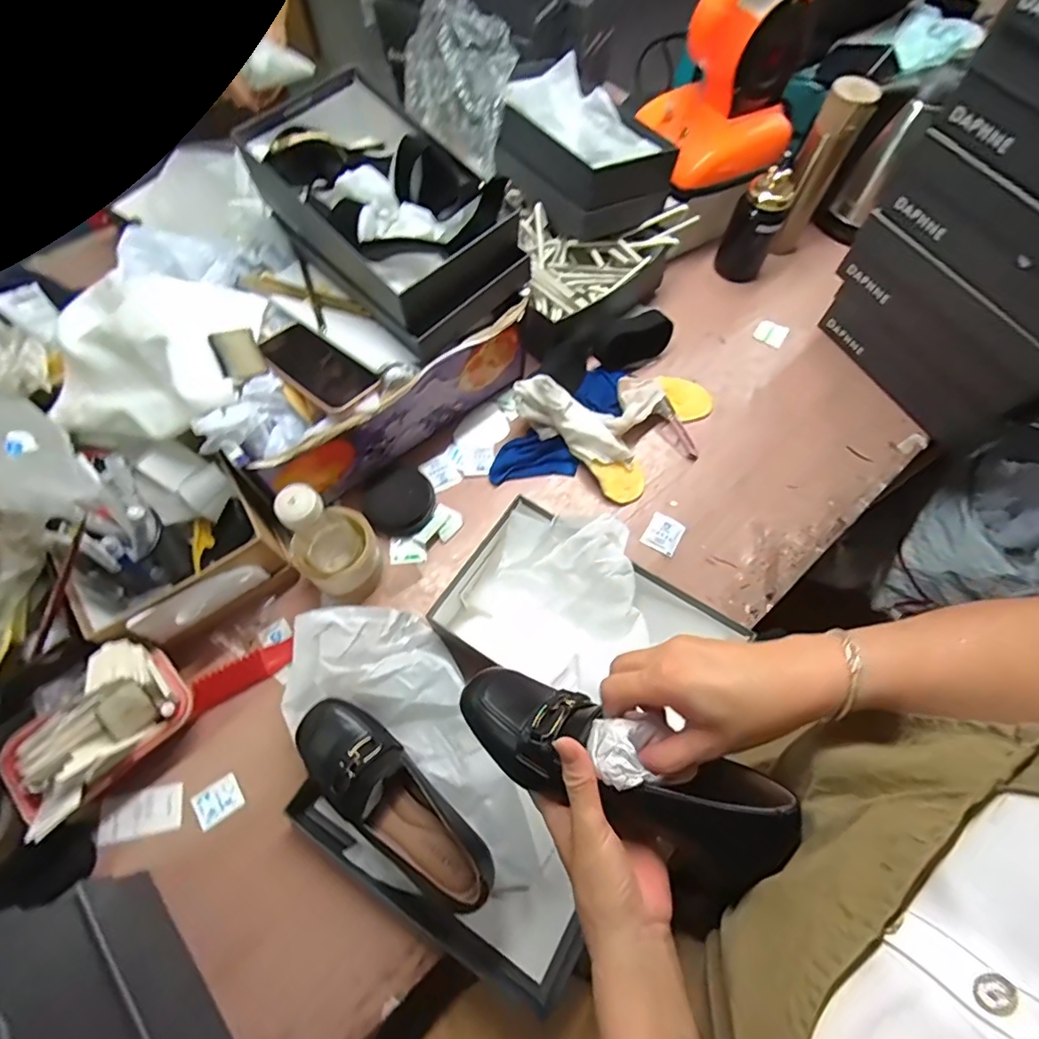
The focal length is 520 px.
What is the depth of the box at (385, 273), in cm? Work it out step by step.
Edge pixels: (280, 106), (506, 308)
Actual size ≈ 36.9 cm
Size in the image = sqrt((506 - 280)^2 + (308 - 106)^2) = 303 px
Depth = focal length * actual size / size in the image = 520 * 36.9 / 303 = 63.3 cm
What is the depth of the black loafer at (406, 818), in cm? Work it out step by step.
Edge pixels: (303, 716), (486, 900)
Actual size ≈ 24.4 cm
Size in the image = sqrt((486 - 303)^2 + (900 - 716)^2) = 260 px
Depth = focal length * actual size / size in the image = 520 * 24.4 / 260 = 48.8 cm
